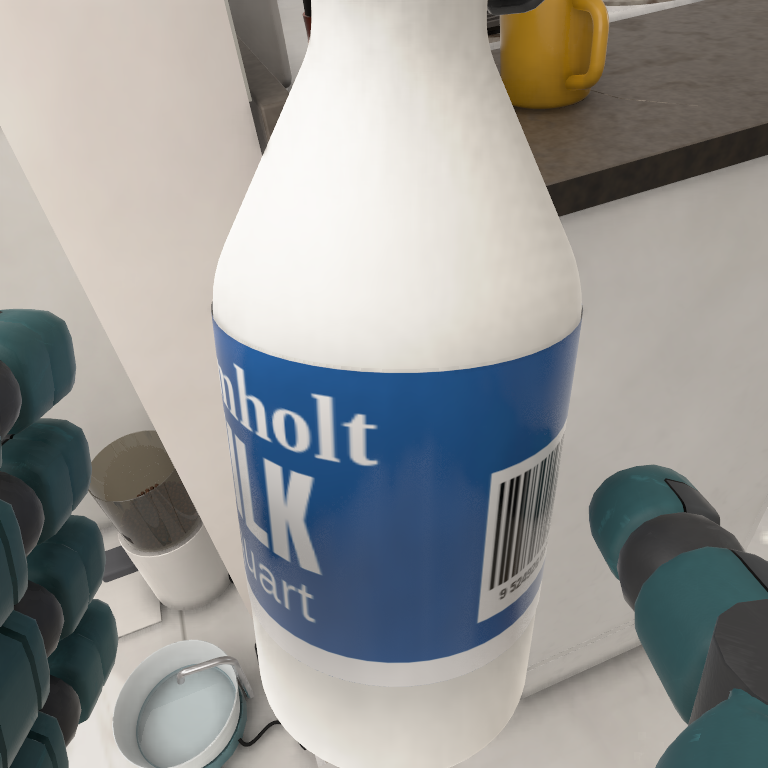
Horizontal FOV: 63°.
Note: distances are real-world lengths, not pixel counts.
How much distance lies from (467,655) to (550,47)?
18.90 inches

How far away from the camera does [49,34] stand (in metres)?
0.290

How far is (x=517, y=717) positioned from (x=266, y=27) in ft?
3.384

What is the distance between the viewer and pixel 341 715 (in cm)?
16.8

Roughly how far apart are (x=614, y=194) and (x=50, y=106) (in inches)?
14.09

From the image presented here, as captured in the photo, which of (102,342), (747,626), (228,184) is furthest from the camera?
(102,342)

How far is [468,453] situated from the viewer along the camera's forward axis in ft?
0.423

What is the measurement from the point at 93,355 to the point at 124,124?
91.3 centimetres

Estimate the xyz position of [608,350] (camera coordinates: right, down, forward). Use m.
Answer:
(0.205, -0.031, 0.574)

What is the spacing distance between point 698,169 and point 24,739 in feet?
1.670

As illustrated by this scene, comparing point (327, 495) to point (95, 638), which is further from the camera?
point (95, 638)

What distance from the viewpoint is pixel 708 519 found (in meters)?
0.146

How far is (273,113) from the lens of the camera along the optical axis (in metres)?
0.336

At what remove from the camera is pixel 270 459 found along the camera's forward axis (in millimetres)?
139

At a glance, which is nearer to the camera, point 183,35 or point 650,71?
point 183,35

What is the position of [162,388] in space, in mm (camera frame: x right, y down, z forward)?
(-151, 3, 428)

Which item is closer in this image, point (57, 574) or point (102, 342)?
point (57, 574)

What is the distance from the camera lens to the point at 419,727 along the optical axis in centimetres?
16.7

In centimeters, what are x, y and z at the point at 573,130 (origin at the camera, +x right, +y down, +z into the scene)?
(14.7, -19.6, 48.8)

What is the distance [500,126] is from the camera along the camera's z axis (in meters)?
0.124

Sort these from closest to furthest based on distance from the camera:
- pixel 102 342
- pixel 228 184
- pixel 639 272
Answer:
pixel 228 184 < pixel 639 272 < pixel 102 342

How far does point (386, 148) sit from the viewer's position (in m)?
0.116

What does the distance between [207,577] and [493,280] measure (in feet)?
3.946
